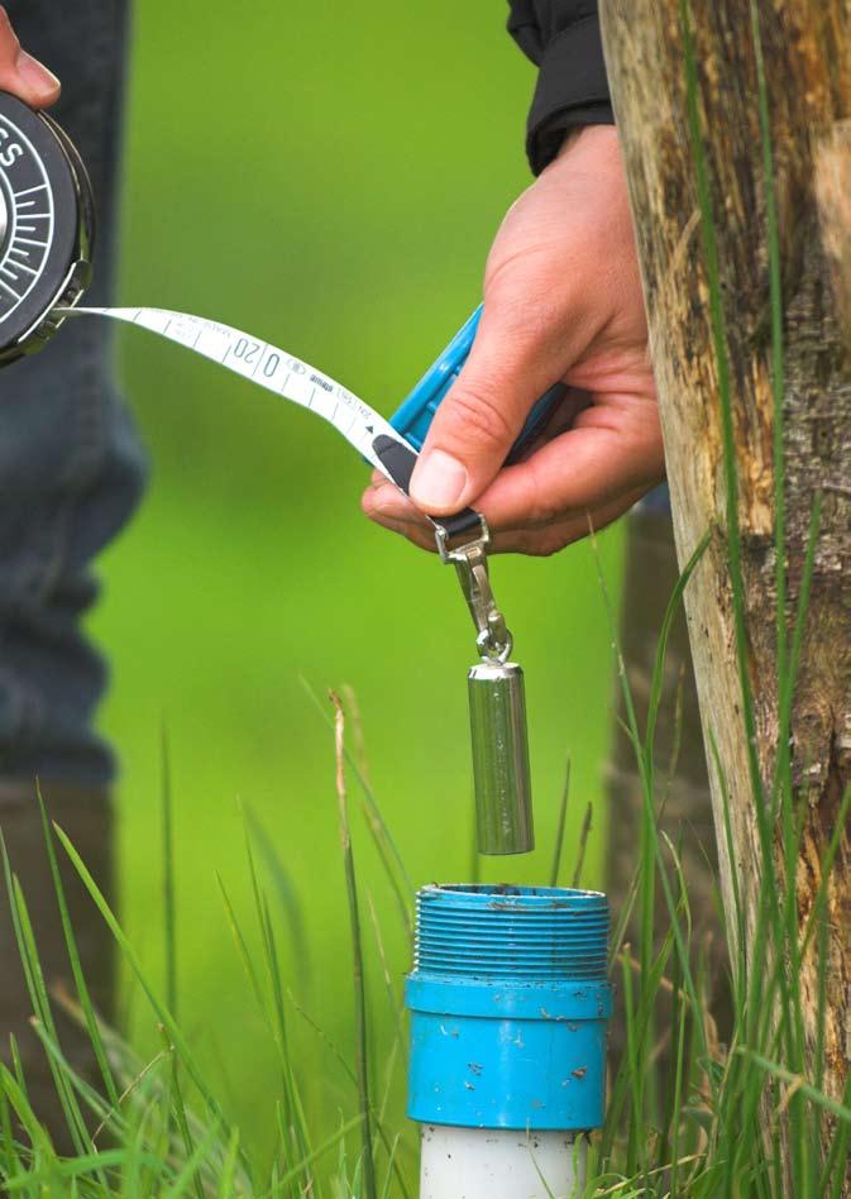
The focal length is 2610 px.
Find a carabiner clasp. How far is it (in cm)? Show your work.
Pixel: (477, 588)
Edge pixels: (436, 521), (501, 660)
Apparent size = √((501 − 436)² + (660 − 521)²) = 153 px
Actual size ≈ 4.0 cm
Depth = focal length × actual size / apparent size = 2610 × 4.0 / 153 = 68.2 cm
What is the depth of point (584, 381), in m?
0.759
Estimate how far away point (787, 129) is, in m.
0.611
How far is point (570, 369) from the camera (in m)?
0.760
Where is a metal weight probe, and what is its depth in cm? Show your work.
Pixel: (495, 708)
Edge pixels: (477, 514), (512, 853)
Apparent size = √((512 − 477)² + (853 − 514)²) = 341 px
Actual size ≈ 8.8 cm
Depth = focal length × actual size / apparent size = 2610 × 8.8 / 341 = 67.4 cm
